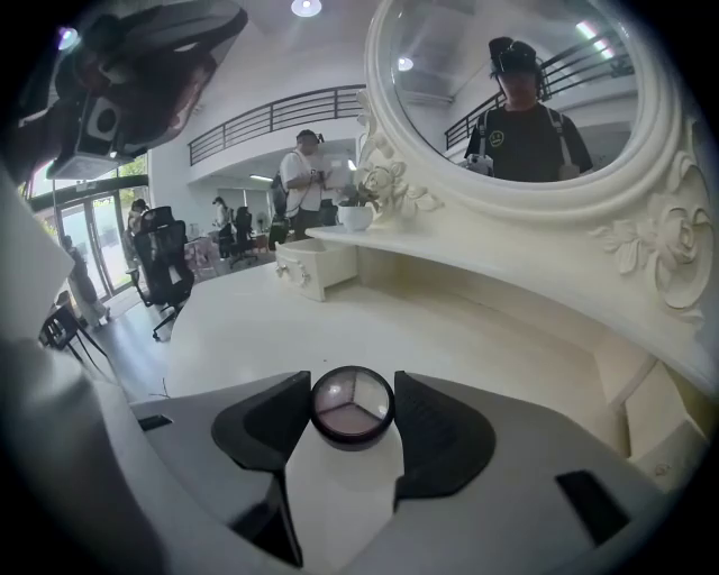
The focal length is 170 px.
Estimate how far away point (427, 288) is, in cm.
28.7
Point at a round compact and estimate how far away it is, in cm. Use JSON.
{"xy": [353, 400], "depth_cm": 8.5}
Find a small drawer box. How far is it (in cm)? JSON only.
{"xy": [310, 264], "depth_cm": 23.0}
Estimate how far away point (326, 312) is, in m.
0.23
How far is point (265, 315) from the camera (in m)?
0.22
